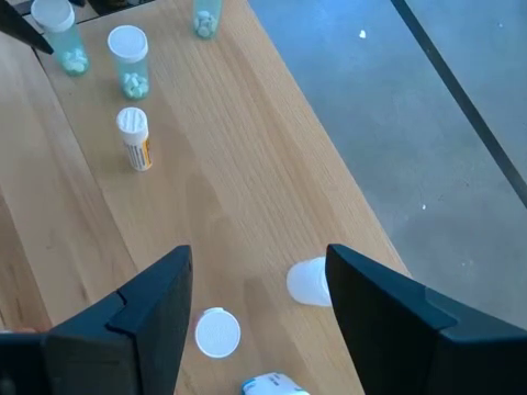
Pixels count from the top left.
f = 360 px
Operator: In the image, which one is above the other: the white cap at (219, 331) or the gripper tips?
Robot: the gripper tips
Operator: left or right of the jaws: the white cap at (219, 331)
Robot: left
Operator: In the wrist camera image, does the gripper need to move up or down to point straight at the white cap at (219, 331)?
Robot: down
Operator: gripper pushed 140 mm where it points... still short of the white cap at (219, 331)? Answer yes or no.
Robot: no
